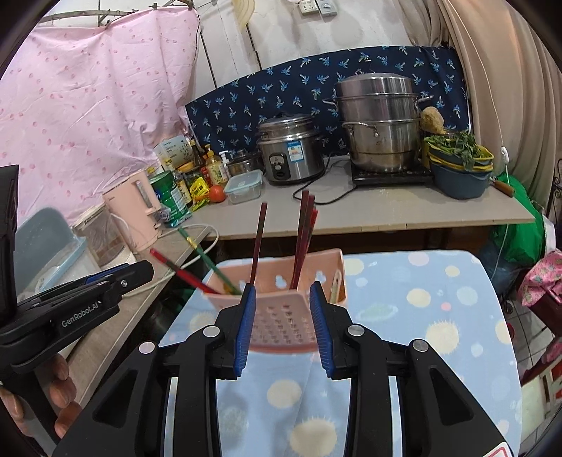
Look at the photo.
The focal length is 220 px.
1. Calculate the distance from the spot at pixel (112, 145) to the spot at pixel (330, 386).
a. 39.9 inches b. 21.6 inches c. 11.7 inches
a
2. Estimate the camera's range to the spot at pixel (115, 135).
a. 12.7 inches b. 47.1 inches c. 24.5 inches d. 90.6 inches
c
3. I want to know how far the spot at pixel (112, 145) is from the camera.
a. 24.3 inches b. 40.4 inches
a
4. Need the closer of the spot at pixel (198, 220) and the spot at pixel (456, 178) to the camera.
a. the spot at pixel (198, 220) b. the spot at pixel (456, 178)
b
